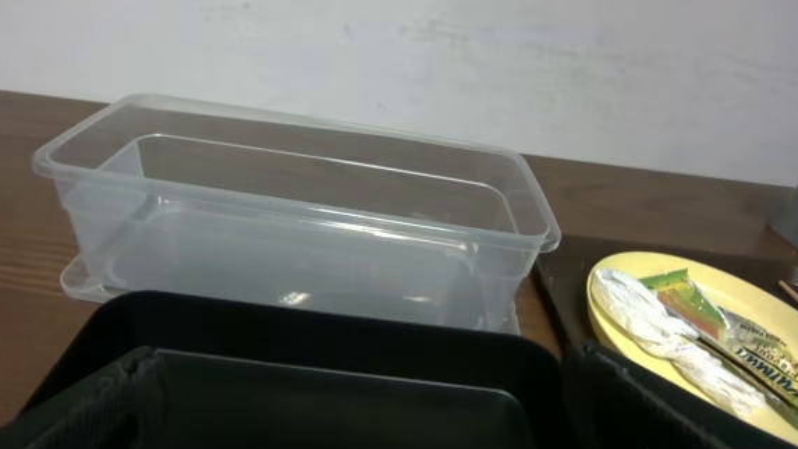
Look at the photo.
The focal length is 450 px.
**Question:** Looking at the image, does the plate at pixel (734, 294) sit to the right of the end effector?
**Answer:** Yes

**Question:** How far from the camera would you say the plate is (inches)?
**Answer:** About 14.9 in

